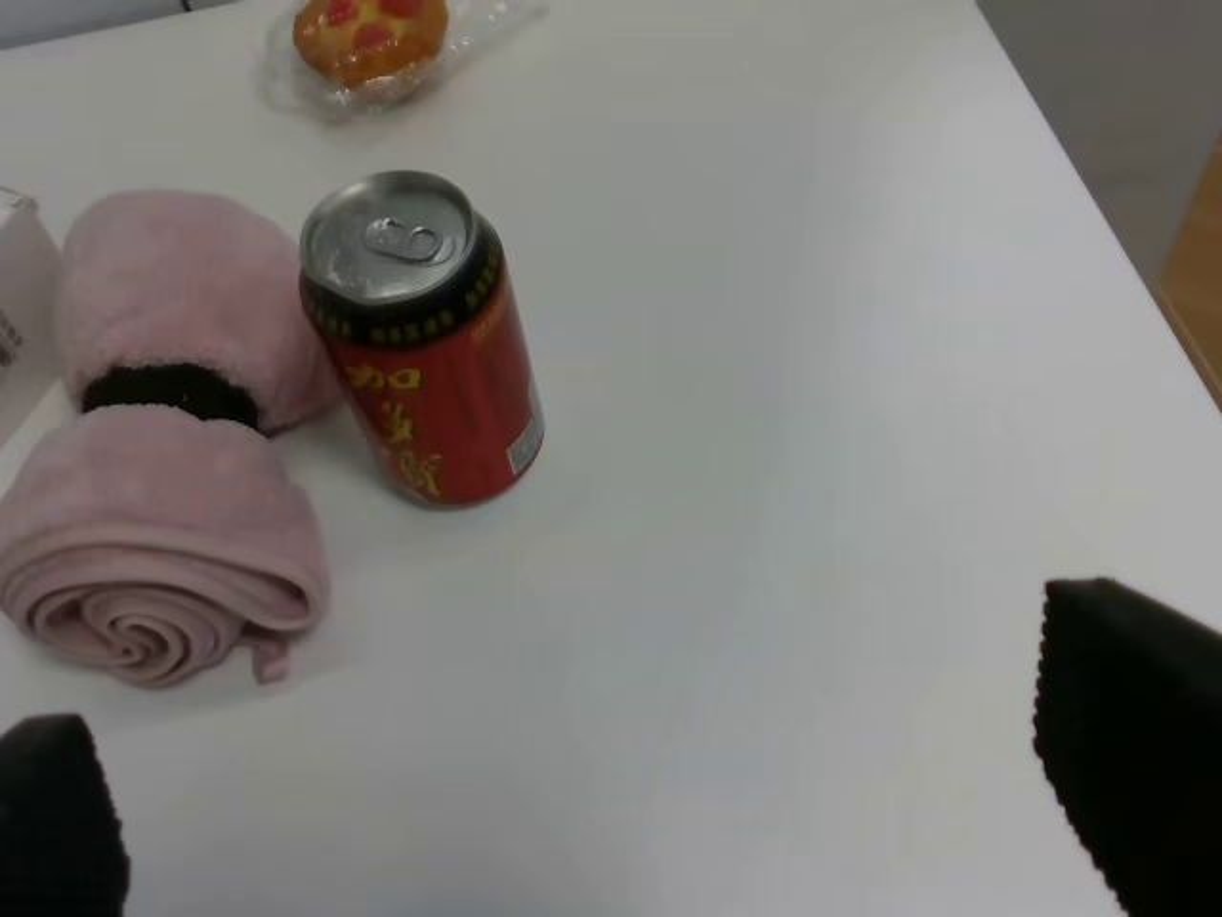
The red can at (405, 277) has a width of 5.5 cm.
